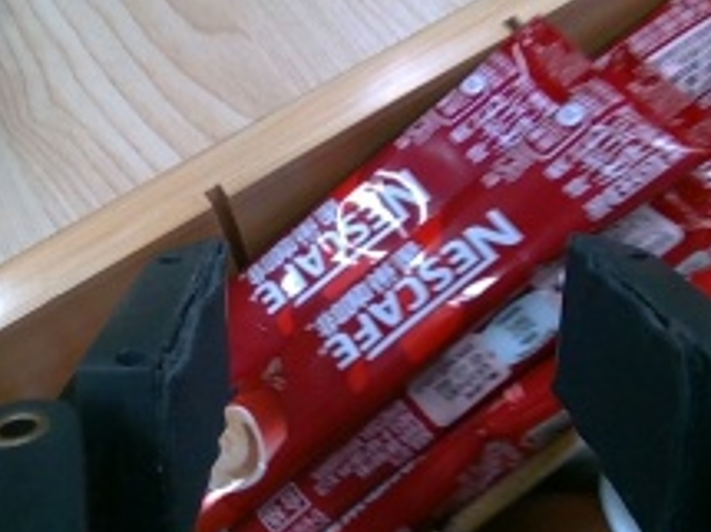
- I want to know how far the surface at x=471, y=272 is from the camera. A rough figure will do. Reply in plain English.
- Depth: 0.12 m.
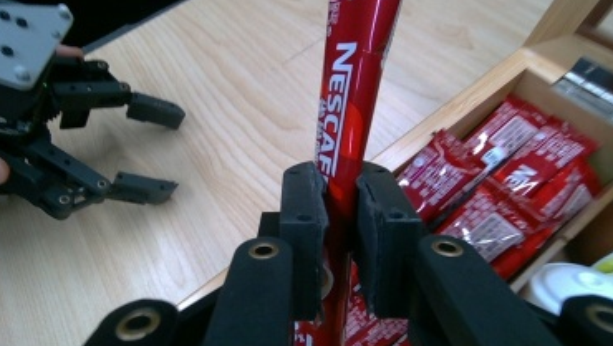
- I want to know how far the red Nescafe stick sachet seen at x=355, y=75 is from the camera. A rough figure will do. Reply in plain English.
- Depth: 0.09 m.
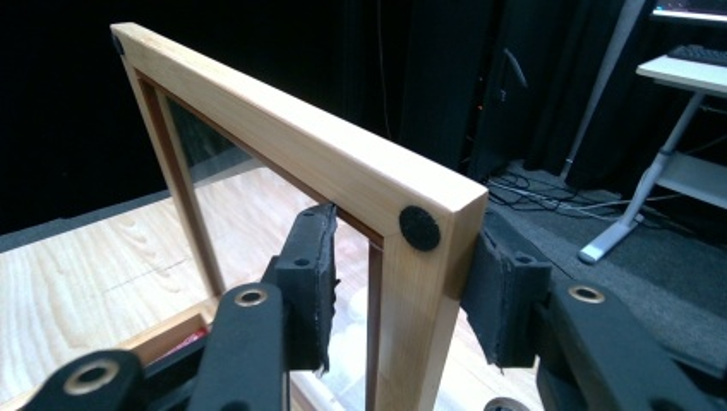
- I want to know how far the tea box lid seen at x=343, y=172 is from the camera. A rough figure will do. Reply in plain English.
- Depth: 0.09 m.
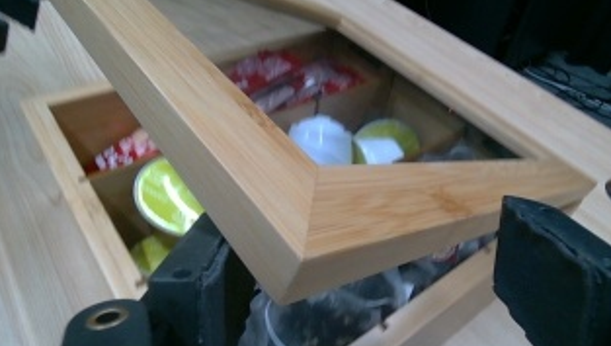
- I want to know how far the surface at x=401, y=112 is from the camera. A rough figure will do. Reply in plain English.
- Depth: 0.31 m.
